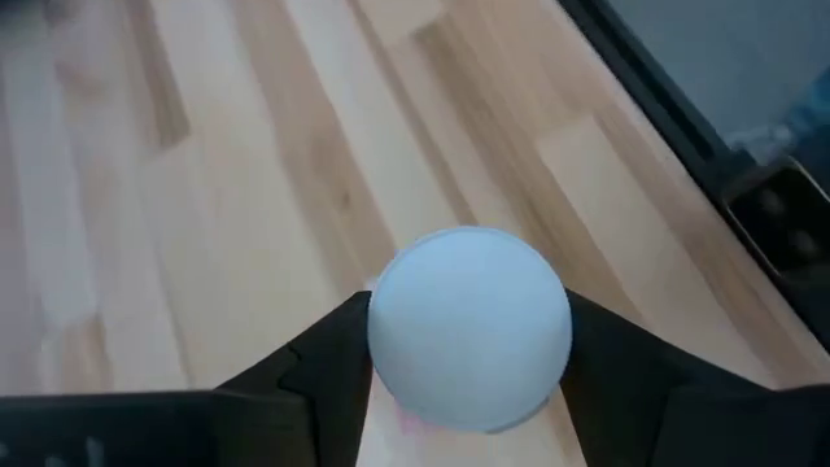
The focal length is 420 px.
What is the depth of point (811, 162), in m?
0.137
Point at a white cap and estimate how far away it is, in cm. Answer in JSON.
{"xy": [471, 310], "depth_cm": 8.7}
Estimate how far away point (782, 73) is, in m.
0.193
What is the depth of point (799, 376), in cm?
16.3
